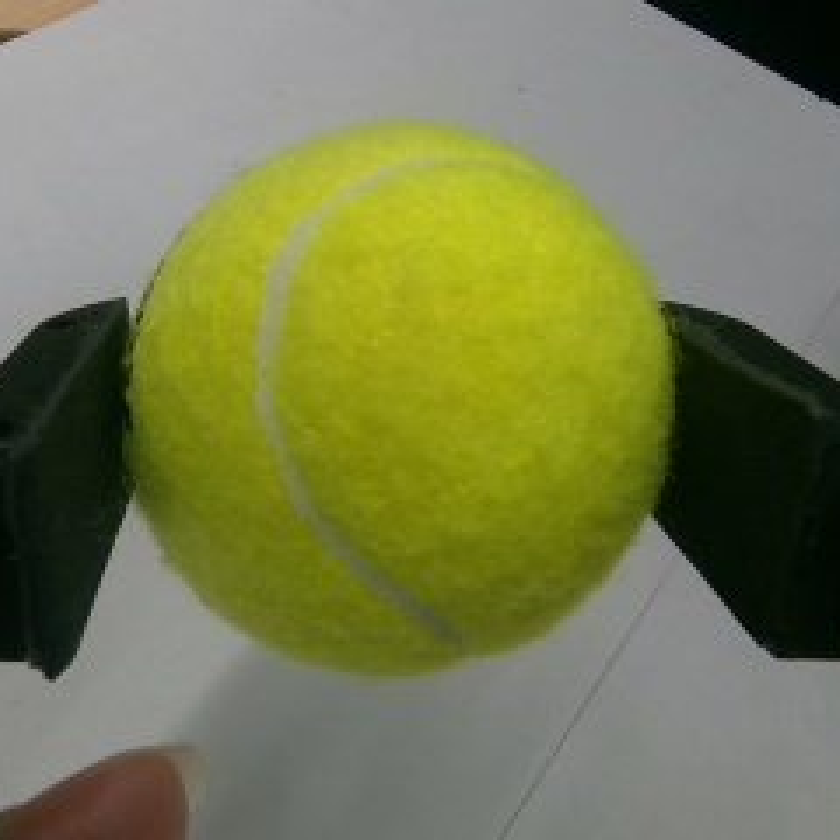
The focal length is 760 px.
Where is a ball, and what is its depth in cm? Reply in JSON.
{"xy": [400, 397], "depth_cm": 8.0}
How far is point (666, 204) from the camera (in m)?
0.30
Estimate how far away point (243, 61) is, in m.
0.31
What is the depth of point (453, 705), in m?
0.18
